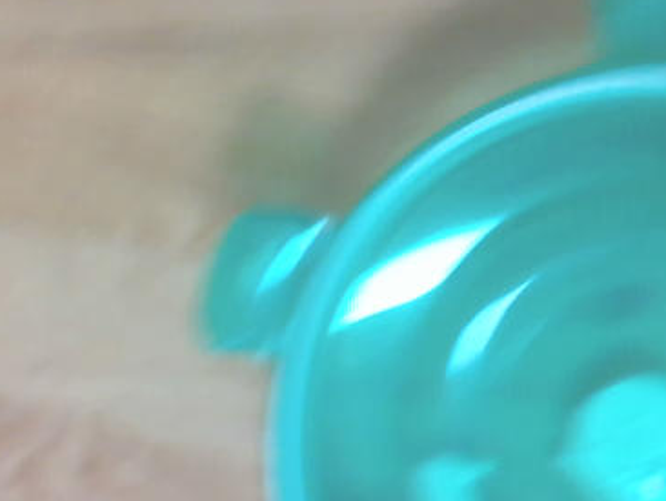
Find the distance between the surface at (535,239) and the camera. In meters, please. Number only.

0.254

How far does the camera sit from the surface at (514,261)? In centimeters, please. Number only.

25.6

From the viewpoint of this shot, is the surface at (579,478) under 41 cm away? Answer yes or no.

Yes

